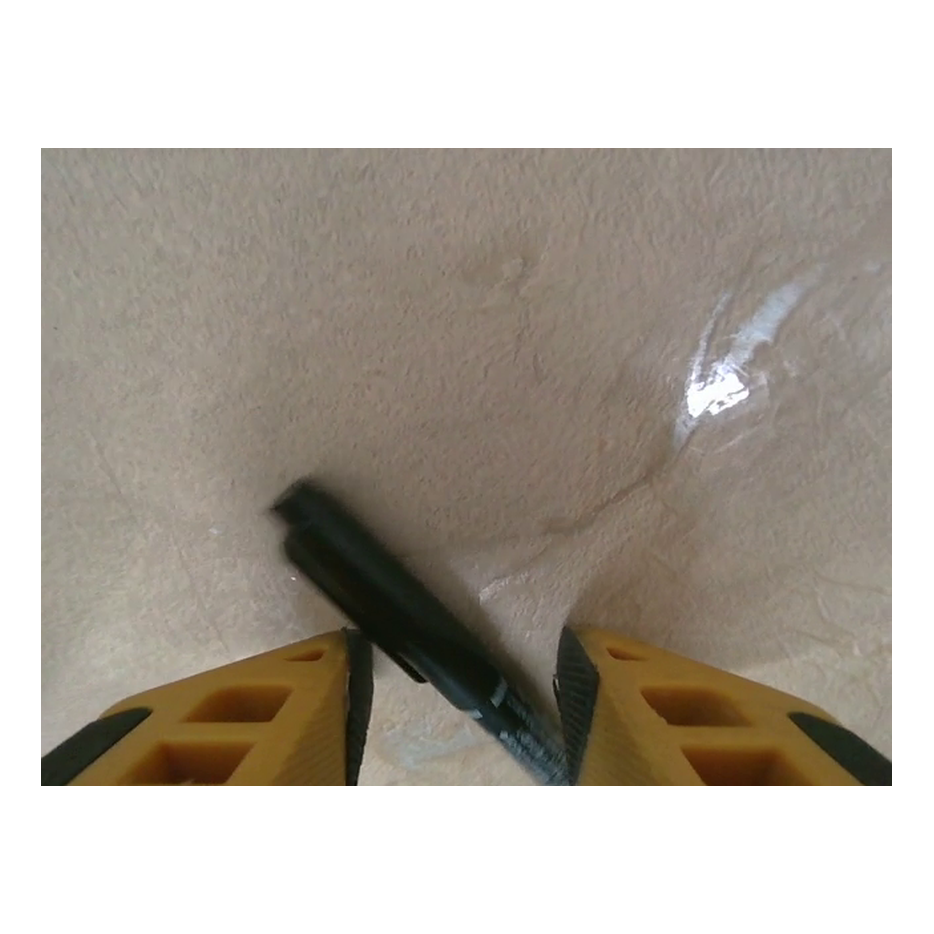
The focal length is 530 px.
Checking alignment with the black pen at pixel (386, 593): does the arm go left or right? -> left
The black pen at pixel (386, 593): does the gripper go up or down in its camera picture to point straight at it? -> up
